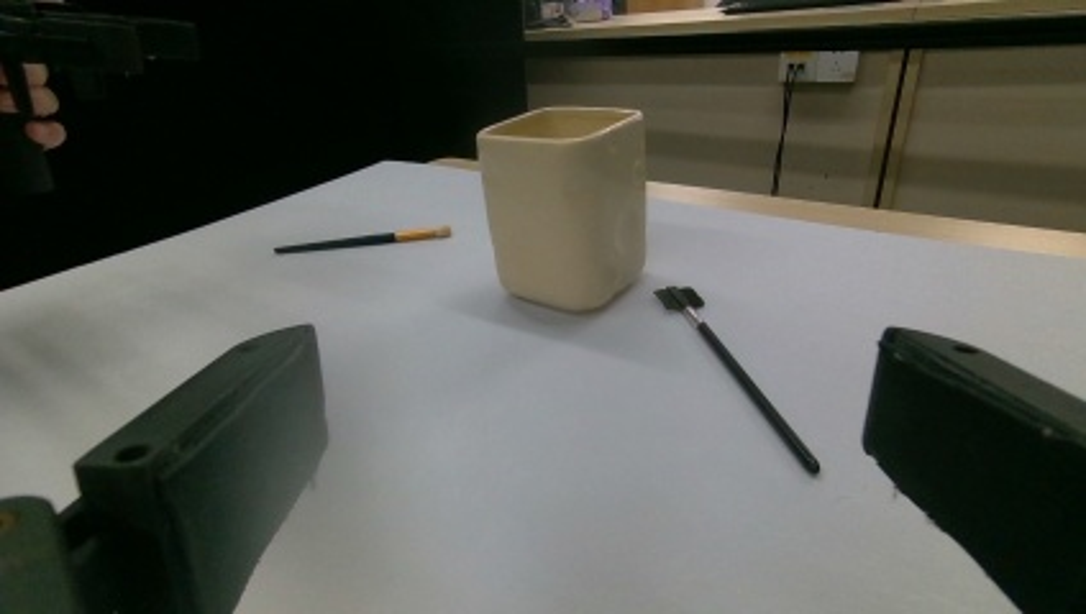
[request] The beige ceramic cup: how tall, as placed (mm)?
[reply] It stands 112 mm high.
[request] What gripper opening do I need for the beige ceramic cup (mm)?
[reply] I'd say 97 mm.
